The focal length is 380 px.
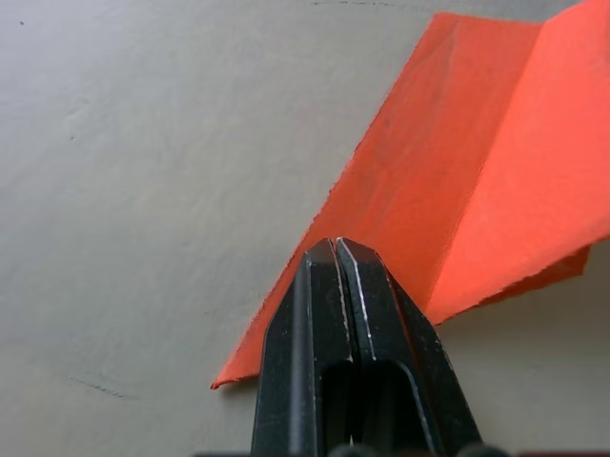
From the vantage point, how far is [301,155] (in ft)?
0.412

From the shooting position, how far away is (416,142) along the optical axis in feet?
0.404

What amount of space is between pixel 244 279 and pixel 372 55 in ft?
0.331

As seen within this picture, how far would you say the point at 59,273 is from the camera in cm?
10.6

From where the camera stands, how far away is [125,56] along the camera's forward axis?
0.147 metres

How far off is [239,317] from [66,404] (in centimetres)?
4.6

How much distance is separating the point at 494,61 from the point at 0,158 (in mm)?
176

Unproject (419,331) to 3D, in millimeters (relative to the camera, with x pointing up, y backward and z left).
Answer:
(-19, -67, -20)

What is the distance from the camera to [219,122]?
131mm

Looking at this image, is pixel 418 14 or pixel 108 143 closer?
pixel 108 143

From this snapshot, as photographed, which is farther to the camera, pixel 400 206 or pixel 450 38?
pixel 450 38

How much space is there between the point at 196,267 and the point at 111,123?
6.6 centimetres

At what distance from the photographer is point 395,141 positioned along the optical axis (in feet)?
0.407

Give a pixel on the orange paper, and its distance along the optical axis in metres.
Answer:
[457,190], 0.114 metres

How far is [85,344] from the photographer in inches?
3.83

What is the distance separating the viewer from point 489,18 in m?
0.154

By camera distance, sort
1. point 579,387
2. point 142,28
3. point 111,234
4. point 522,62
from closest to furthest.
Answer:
1. point 579,387
2. point 111,234
3. point 522,62
4. point 142,28

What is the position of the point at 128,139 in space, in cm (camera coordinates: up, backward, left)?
(3.0, -12.9, 6.1)
